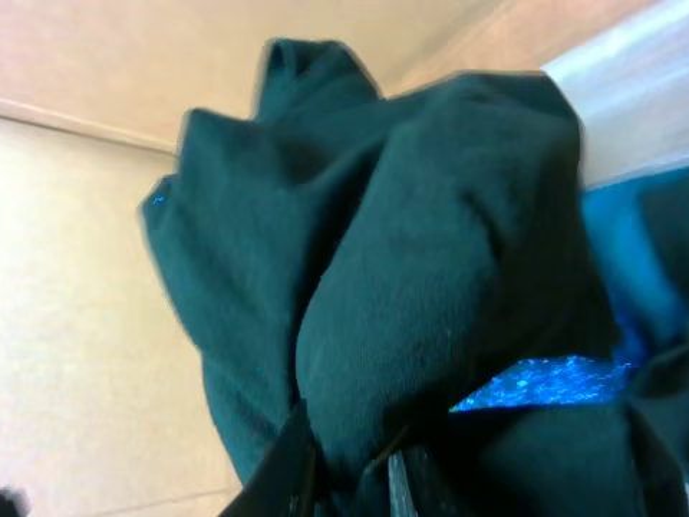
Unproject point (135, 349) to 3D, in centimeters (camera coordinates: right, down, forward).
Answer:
(-39.4, 17.2, 88.3)

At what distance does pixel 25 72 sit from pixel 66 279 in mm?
350

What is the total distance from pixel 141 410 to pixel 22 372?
206mm

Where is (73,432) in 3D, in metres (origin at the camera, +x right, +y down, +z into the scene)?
(-0.465, 0.300, 0.803)

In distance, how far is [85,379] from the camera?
2.713 feet

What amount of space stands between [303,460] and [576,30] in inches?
17.93

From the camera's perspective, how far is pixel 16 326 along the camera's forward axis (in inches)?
30.85

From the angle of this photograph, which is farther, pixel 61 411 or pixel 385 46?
pixel 61 411

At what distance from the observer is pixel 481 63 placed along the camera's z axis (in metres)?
0.490

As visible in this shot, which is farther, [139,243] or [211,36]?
[139,243]

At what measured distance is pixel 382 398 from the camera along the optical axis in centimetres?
7.6

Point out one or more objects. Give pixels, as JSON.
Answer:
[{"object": "dark teal cloth", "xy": [428, 287]}]

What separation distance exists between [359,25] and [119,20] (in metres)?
0.289

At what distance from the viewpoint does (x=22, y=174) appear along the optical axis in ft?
2.708

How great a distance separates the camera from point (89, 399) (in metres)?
0.826

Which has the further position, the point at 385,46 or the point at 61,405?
the point at 61,405

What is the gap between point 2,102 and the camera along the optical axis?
75.3 cm

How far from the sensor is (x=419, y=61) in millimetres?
583
